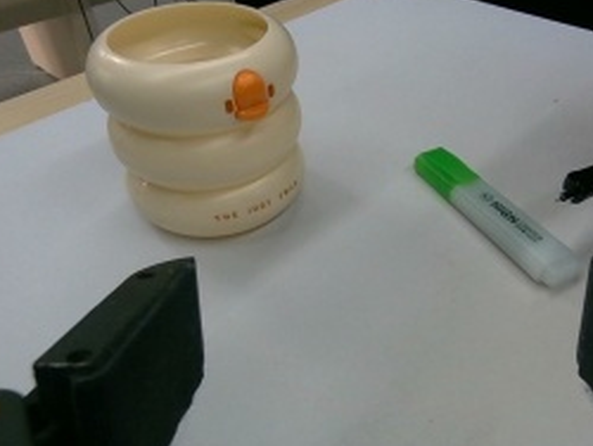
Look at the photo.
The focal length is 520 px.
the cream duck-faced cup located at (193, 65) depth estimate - 22.3 cm
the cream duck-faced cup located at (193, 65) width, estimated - 9.5 cm
